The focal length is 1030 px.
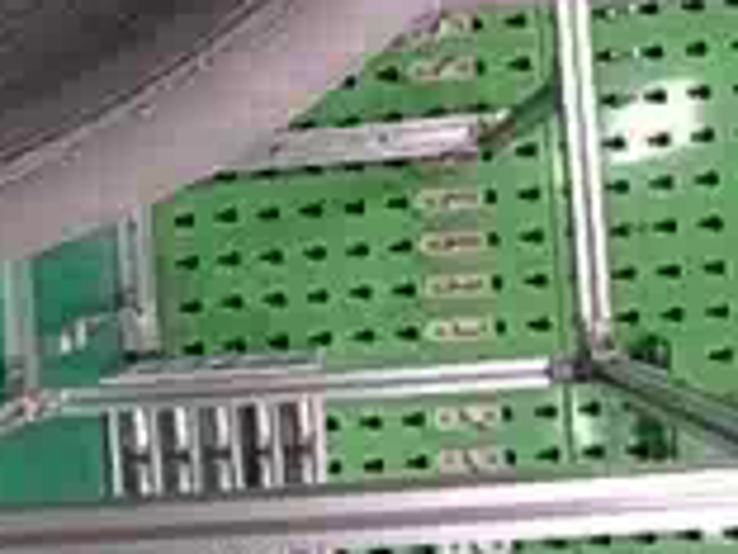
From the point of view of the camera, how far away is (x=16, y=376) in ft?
2.415

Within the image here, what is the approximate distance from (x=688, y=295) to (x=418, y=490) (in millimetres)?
908

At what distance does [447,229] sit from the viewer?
120.1 centimetres

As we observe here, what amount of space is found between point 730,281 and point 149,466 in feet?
2.236

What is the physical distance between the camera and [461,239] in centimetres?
120.1

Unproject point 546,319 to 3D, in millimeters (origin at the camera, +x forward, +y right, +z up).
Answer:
(1207, 197, -48)

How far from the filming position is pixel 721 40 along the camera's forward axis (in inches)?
47.54

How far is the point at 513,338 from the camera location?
1.205 m

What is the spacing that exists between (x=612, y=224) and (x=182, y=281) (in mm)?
499

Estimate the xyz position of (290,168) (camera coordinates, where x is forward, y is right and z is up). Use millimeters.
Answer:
(1190, -94, 128)

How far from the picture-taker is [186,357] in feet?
3.867

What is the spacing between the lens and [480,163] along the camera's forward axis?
1201 millimetres

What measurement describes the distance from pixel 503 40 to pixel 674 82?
0.647 ft

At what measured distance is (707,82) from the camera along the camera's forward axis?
120.8 centimetres

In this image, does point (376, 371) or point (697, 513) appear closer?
point (697, 513)

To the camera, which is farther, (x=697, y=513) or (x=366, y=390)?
(x=366, y=390)

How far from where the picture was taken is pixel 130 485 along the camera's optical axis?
103.7cm

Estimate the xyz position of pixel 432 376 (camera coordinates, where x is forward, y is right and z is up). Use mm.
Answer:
(752, 43, -71)

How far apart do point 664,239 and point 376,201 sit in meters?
0.328

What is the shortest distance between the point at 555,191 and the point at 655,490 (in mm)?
860
